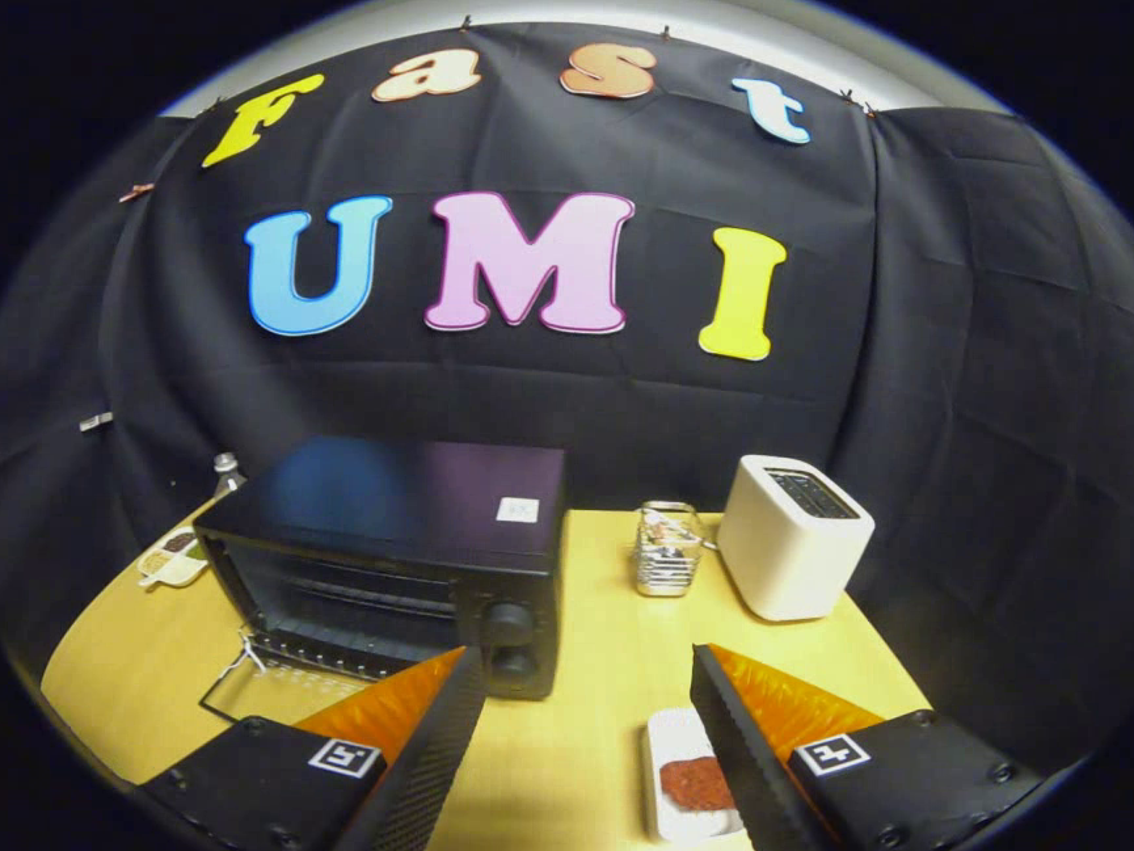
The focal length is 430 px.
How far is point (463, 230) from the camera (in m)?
0.616
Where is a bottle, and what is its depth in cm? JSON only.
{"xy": [226, 472], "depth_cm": 37.9}
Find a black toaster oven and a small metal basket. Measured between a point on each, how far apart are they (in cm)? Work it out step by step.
Black toaster oven: pixel (391, 569), depth ≈ 26.1 cm
Small metal basket: pixel (669, 550), depth ≈ 50.1 cm
Offset across the image ≈ 23.1 cm
Depth offset = 50.1 - 26.1 = 24.0 cm
Distance = √(offset across the image² + depth offset²) = √(23.1² + 24.0²) = 33.3 cm
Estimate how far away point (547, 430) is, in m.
0.796
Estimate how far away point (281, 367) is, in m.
0.658
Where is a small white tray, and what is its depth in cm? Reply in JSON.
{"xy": [669, 746], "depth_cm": 26.9}
